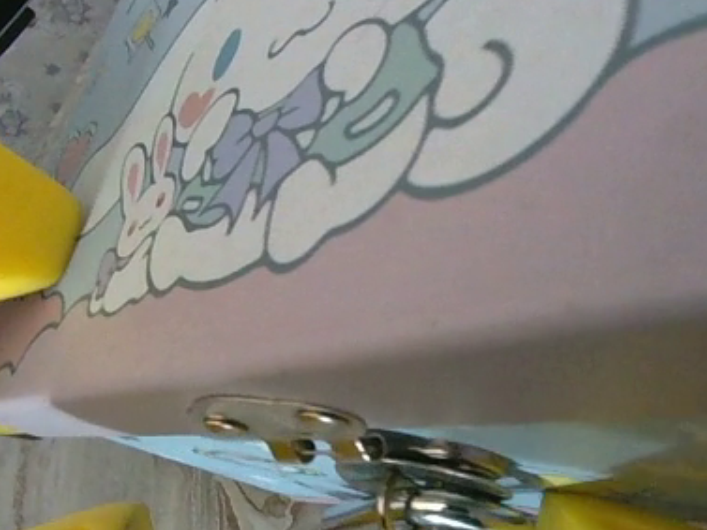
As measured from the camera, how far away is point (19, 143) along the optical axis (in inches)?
24.69

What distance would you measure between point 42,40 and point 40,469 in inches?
18.03

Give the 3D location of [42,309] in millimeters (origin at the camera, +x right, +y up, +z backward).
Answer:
(-46, -7, -108)

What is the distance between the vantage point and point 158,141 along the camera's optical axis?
0.325 ft

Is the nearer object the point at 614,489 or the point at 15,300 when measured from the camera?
the point at 614,489

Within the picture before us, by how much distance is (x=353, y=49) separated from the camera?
0.216ft

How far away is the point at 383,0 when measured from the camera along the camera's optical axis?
65 millimetres

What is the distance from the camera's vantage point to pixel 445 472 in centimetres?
7.6

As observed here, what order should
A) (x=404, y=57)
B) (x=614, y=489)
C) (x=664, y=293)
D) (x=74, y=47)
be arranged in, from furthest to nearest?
(x=74, y=47), (x=614, y=489), (x=404, y=57), (x=664, y=293)

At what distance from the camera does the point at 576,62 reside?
4.4cm

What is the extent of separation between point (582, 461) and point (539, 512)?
2.9cm

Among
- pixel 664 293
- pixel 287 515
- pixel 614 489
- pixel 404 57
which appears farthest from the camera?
pixel 287 515

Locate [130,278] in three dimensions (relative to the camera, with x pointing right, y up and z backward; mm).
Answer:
(-27, -2, -88)

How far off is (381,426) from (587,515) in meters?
0.031

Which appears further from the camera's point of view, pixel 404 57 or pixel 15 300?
pixel 15 300

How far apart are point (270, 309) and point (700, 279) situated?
3.5cm

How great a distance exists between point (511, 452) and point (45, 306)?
2.85 inches

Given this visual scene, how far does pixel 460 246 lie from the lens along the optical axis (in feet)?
0.155

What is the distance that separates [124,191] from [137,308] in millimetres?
25

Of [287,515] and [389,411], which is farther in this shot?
[287,515]

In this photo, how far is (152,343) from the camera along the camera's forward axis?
7.6cm

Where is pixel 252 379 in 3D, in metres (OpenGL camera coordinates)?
(-0.009, -0.010, -0.063)

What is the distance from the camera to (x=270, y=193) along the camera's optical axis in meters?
0.068
